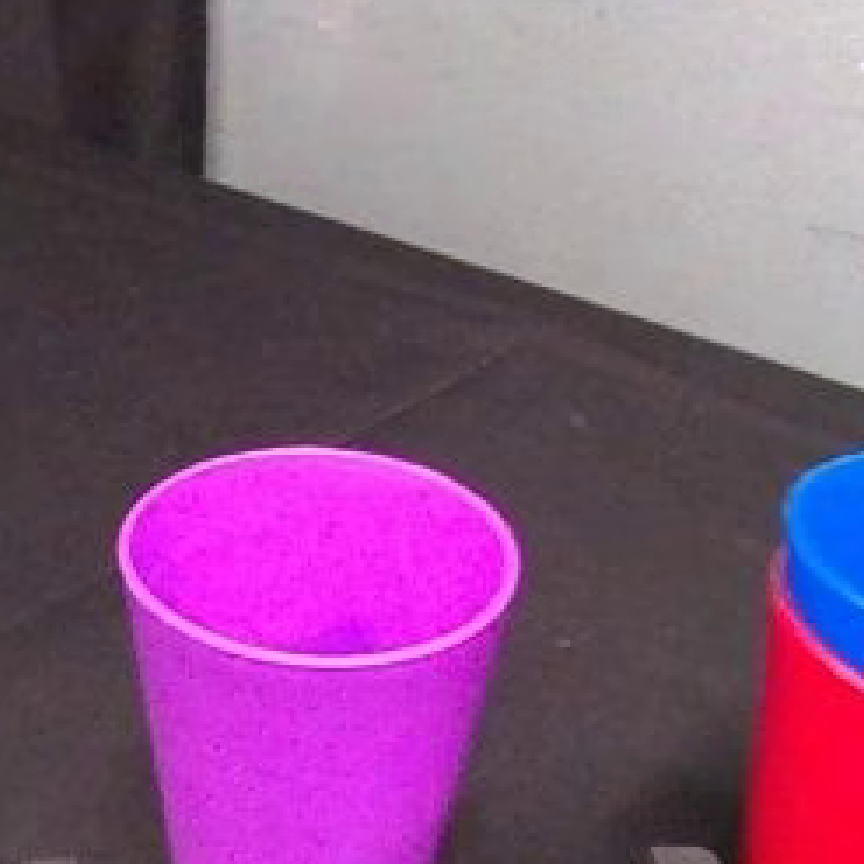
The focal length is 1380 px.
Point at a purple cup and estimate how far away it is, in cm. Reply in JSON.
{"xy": [320, 592], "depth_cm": 25.8}
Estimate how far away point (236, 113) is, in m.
0.993
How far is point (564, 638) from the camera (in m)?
0.341
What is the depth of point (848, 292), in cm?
75.4
